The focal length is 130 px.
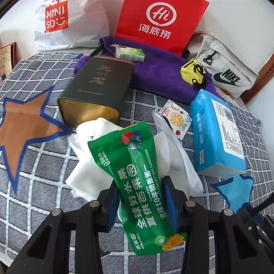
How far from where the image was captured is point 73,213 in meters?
0.068

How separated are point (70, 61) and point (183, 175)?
13.69 inches

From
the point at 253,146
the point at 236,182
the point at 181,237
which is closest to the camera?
the point at 181,237

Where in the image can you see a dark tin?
[97,86]

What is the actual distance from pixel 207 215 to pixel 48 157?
184 mm

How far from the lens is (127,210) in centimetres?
9.7

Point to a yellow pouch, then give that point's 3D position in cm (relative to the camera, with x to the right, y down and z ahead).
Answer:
(193,72), at (15.5, -18.2, 30.6)

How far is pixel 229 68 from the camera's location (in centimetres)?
33.1

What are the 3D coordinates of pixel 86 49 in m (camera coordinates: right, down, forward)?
(-0.152, -0.265, 0.303)

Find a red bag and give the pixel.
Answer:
(160, 22)

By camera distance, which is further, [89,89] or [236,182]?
[236,182]

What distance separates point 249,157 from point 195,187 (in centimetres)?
26.0

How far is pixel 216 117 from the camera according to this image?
0.613 feet

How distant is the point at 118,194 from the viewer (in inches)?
3.78

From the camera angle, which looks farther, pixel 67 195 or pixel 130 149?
pixel 67 195

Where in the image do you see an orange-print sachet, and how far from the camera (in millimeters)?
[175, 118], 225 millimeters

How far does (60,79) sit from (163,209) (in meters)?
0.284

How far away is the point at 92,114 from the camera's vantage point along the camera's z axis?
0.475 feet

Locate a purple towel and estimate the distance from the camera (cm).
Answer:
[160,71], 31.2 cm

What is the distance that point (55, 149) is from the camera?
0.152 metres

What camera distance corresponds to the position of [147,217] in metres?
0.094

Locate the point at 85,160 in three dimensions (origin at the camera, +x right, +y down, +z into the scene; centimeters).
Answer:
(-4.6, 2.0, 10.9)

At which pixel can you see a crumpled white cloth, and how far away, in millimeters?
(89, 168), 106 millimeters
